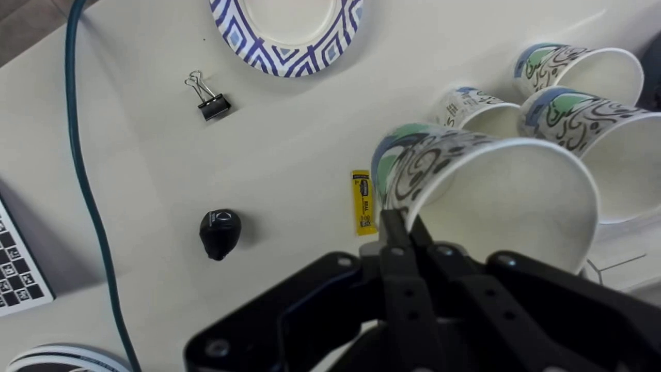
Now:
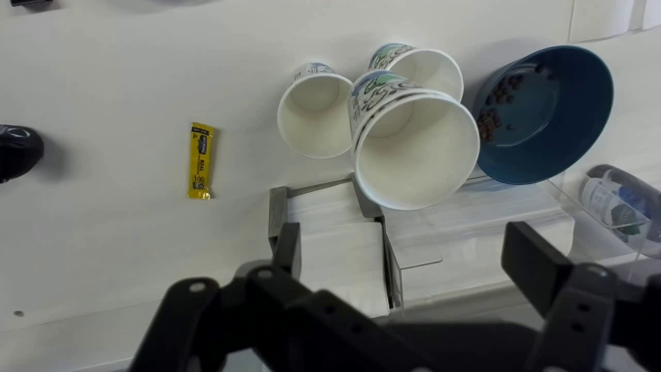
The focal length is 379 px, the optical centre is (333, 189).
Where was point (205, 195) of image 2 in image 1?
[372, 230]
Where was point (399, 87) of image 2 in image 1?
[597, 116]
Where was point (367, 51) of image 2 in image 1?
[508, 59]
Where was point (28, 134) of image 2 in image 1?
[230, 215]
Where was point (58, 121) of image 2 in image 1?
[247, 198]
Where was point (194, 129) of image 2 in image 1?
[355, 176]
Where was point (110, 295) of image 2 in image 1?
hidden
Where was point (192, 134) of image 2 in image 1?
[354, 181]
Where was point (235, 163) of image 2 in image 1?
hidden
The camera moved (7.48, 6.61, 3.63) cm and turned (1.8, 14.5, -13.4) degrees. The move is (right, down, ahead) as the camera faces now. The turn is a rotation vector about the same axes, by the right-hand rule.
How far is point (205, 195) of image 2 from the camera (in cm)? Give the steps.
In image 1: (372, 230)
Lens distortion: small
Without the rotation = (372, 230) rotated by (-1.8, -14.5, 13.4) degrees = (264, 239)
Disparity in x = 264 − 205 = 59 px
Pixels from centre = 264 − 333 = -69 px
Depth = (focal length × move right − pixels from centre × move ahead) ÷ disparity = (379 × 7.48 − (-69) × 3.63) ÷ 59 = (2834.92 − (-250.47)) ÷ 59 = 3085.39 ÷ 59 = 52.3 cm
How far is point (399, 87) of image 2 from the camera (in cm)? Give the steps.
In image 1: (597, 116)
Lens distortion: small
Without the rotation = (597, 116) rotated by (-1.8, -14.5, 13.4) degrees = (480, 181)
Disparity in y = 181 − 87 = 94 px
Pixels from centre = 181 − 189 = -8 px
Depth = (focal length × move down − pixels from centre × move ahead) ÷ disparity = (379 × 6.61 − (-8) × 3.63) ÷ 94 = (2505.19 − (-29.04)) ÷ 94 = 2534.23 ÷ 94 = 27.0 cm
